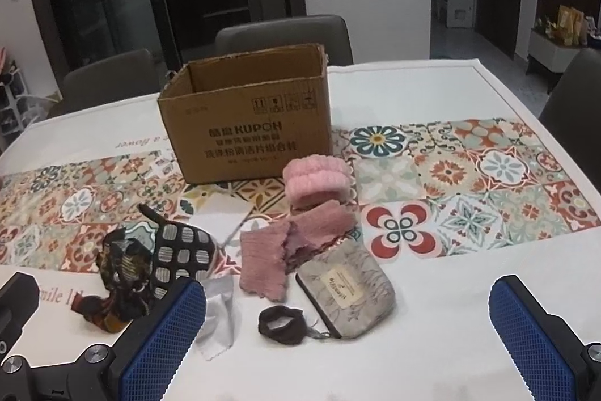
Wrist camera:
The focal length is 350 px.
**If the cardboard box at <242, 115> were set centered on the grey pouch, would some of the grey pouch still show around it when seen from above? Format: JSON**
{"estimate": "no"}

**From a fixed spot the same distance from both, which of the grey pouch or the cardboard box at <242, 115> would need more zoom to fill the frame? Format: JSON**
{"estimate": "the grey pouch"}

